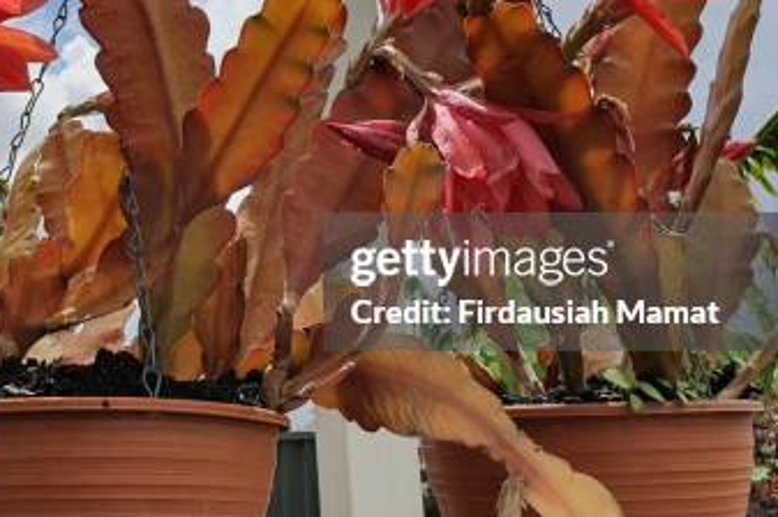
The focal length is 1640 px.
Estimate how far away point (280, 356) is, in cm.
115.8
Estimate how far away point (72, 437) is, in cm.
104.2
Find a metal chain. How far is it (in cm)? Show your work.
Pixel: (139, 285)
Opposite edges: (125, 174), (155, 398)
Span in the image = sqrt((155 - 125)**2 + (398 - 174)**2) = 226 px
Physical span ~ 15.2 cm
Depth = focal length * physical span / span in the image = 1640 * 15.2 / 226 = 110.3 cm
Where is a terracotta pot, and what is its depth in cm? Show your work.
Pixel: (636, 467)
Opposite edges: (430, 485), (749, 478)
Span in the image = sqrt((749 - 430)**2 + (485 - 478)**2) = 319 px
Physical span ~ 24.1 cm
Depth = focal length * physical span / span in the image = 1640 * 24.1 / 319 = 123.9 cm
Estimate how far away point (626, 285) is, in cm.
120.3
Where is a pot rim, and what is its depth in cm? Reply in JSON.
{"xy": [81, 405], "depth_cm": 103.8}
